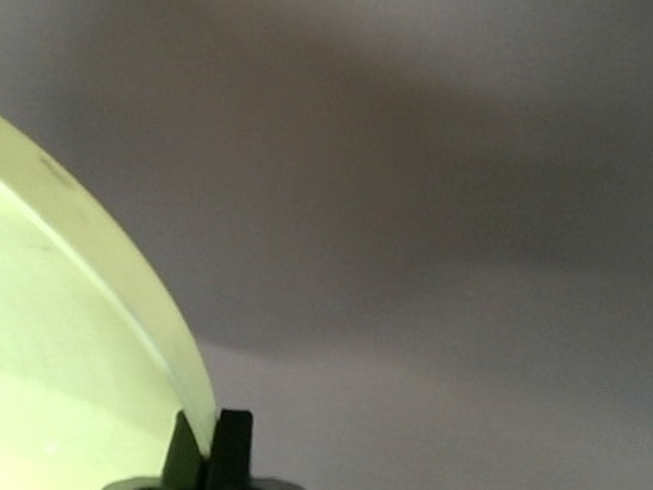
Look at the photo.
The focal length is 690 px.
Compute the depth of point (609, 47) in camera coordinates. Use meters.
About 0.212 m.
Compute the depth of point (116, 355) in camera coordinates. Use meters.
About 0.163 m.
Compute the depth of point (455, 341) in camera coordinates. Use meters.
About 0.289 m.
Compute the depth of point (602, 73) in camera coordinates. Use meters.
About 0.216 m.
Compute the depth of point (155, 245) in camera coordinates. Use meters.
About 0.314 m.
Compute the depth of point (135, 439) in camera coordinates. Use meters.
About 0.181 m.
